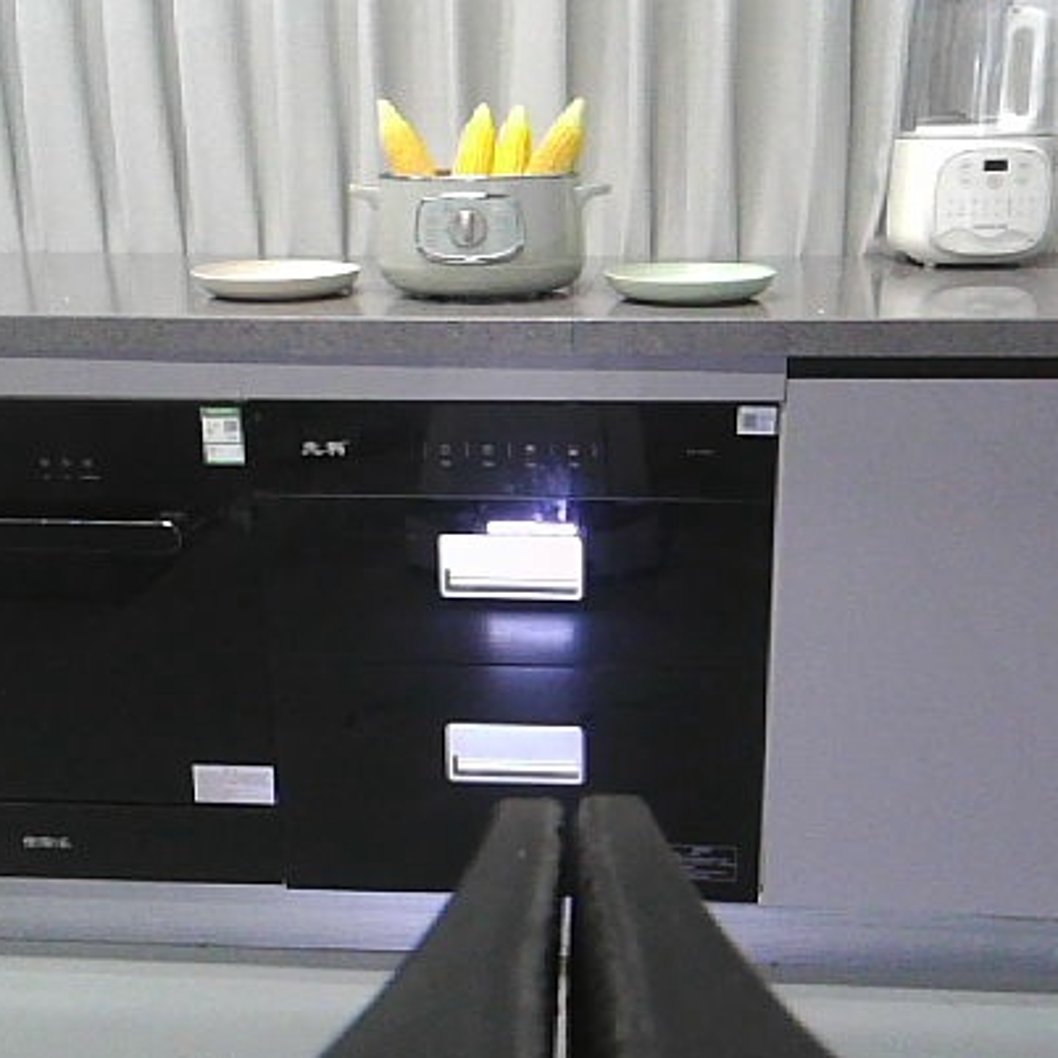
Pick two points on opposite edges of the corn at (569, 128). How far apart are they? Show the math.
True span ~ 9.5 cm
Endpoints: (547, 173), (584, 100)
Apparent span = sqrt((584 - 547)**2 + (173 - 100)**2) = 82 px
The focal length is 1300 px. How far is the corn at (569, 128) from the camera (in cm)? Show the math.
Distance from the camera = focal length * true span / apparent span = 1300 * 9.5 / 82 = 150.6 cm
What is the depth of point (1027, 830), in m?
1.534
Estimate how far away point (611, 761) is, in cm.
154.6
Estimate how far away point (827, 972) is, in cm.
162.4
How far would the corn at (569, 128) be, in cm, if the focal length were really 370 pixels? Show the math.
Distance from the camera = focal length * true span / apparent span = 370 * 9.5 / 82 = 42.9 cm
